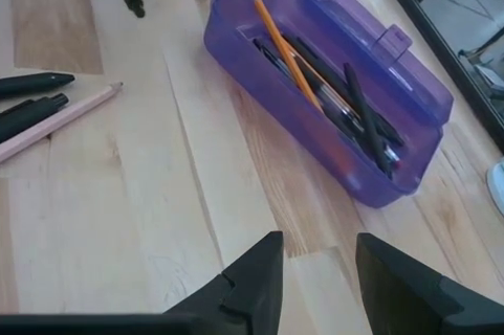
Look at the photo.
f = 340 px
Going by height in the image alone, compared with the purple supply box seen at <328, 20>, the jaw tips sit lower.
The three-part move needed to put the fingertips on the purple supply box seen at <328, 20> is 29 mm to the right, 93 mm up and 289 mm forward.
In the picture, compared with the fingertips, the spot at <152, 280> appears lower.
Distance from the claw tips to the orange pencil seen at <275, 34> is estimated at 229 mm.
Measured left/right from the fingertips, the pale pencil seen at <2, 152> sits 153 mm to the left.
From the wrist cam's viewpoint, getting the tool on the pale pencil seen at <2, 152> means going up.
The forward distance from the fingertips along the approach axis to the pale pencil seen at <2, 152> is 67 mm.
